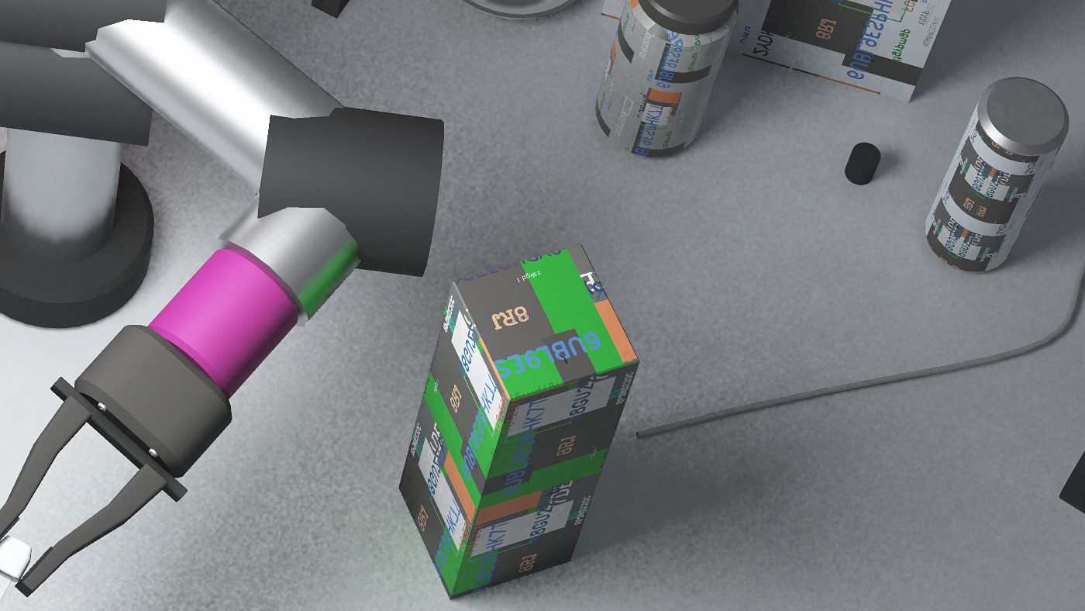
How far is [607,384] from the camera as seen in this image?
2.020m

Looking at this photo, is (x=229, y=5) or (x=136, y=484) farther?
(x=229, y=5)

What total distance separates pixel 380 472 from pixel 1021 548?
0.365 metres

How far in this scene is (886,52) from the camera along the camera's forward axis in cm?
236.0

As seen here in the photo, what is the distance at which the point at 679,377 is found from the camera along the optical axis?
227.0cm

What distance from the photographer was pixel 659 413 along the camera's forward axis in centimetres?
225.6

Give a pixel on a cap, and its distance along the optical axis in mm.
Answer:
(862, 163), 2343 mm

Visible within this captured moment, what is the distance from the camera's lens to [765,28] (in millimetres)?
2368

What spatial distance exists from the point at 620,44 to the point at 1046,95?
9.63 inches

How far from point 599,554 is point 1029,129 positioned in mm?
340

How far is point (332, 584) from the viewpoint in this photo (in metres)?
2.167

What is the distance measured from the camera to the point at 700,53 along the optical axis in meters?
2.253

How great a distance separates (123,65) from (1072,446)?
2.014 ft

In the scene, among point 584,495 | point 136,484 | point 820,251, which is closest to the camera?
point 136,484

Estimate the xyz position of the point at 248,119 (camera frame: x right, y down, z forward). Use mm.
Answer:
(-149, -95, 2020)

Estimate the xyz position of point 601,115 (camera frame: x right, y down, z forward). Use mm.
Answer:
(35, -111, 2338)

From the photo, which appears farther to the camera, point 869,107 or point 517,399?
point 869,107

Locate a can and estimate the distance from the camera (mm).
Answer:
(997,174), 2249 mm

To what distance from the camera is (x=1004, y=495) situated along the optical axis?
226.3 cm
